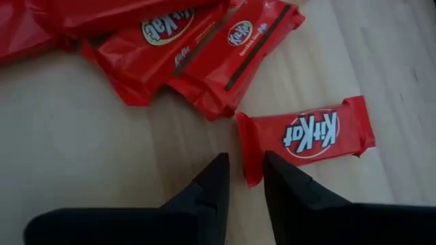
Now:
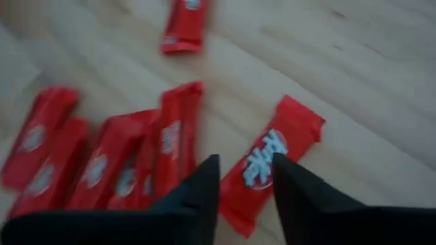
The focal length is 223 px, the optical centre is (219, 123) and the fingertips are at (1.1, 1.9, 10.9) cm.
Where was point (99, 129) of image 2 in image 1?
out of view
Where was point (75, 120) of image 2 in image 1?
out of view
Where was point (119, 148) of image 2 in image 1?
out of view
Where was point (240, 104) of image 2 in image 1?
[313, 71]
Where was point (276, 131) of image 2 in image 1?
[336, 116]
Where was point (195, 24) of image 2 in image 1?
out of view
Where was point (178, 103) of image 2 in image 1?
[277, 12]
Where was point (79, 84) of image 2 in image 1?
out of view
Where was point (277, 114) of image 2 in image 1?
[344, 105]
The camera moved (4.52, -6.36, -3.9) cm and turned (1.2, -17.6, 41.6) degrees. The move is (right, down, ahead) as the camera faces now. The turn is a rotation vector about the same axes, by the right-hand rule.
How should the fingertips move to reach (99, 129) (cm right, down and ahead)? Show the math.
Same point in image 1: out of view, so can't triangulate
Depth ≈ 17.9 cm
Right of the camera ≈ -9.8 cm
Down from the camera ≈ 0.5 cm
Offset = (right, down, depth) - fingertips = (-9.8, 0.5, 17.9) - (1.1, 1.9, 10.9) = (-10.9, -1.4, 7.0) cm
If I closed now, would that point be between the fingertips? no
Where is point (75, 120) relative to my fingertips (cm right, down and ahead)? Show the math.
Same point in image 1: out of view, so can't triangulate
Depth ≈ 17.0 cm
Right of the camera = (x - centre x) × depth / focal length = (75 - 219) × 17.0 / 223 = -11.0 cm
Down from the camera = (y - centre y) × depth / focal length = (120 - 123) × 17.0 / 223 = -0.2 cm
Offset = (right, down, depth) - fingertips = (-11.0, -0.2, 17.0) - (1.1, 1.9, 10.9) = (-12.1, -2.1, 6.1) cm
If I closed now, would that point be between the fingertips? no
